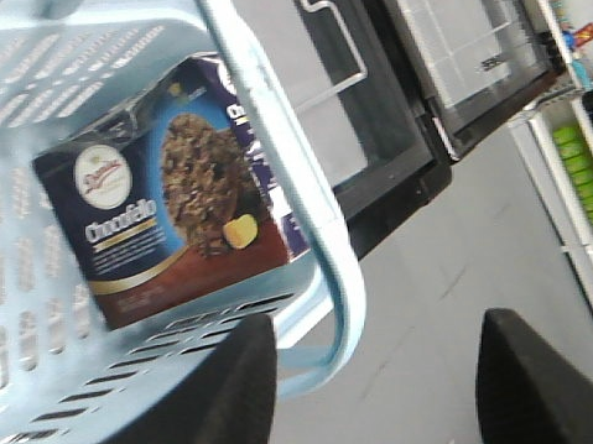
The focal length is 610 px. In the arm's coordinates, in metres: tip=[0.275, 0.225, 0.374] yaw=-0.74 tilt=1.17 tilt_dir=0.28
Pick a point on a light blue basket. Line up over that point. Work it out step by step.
Light blue basket: pixel (53, 47)
Spot straight below the gripper: left of the image
Error right in the image ~ -0.018 m, ignoring height (the point only appears right of the landing spot because of the viewpoint)
Error up in the image ~ 0.175 m
Image right, in the arm's axes = (cos(yaw), sin(yaw)) = (cos(-0.74), sin(-0.74)) = (0.738, -0.674)
Image up, in the arm's axes = (-sin(yaw), cos(yaw)) = (0.674, 0.738)
Move = error right * image right + error up * image up = -0.018 * (0.738, -0.674) + 0.175 * (0.674, 0.738) = (0.105, 0.141) m
Goal = tip + move = (0.275, 0.225) + (0.105, 0.141) = (0.380, 0.366) m
Distance to move = sqrt(0.105**2 + 0.141**2) = 0.176 m
Lined up before the move (within 0.02 m)? 0.176 >= 0.02, so no
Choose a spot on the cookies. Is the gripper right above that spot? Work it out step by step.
Cookies: pixel (172, 200)
Spot straight below the gripper: left of the image
Error right in the image ~ 0.073 m
Error up in the image ~ 0.140 m
Image right, in the arm's axes = (cos(yaw), sin(yaw)) = (cos(-0.74), sin(-0.74)) = (0.738, -0.674)
Image up, in the arm's axes = (-sin(yaw), cos(yaw)) = (0.674, 0.738)
Move = error right * image right + error up * image up = 0.073 * (0.738, -0.674) + 0.140 * (0.674, 0.738) = (0.148, 0.054) m
Goal = tip + move = (0.275, 0.225) + (0.148, 0.054) = (0.423, 0.279) m
Distance to move = sqrt(0.148**2 + 0.054**2) = 0.158 m
Lined up (within 0.02 m)? 0.158 >= 0.02, so no
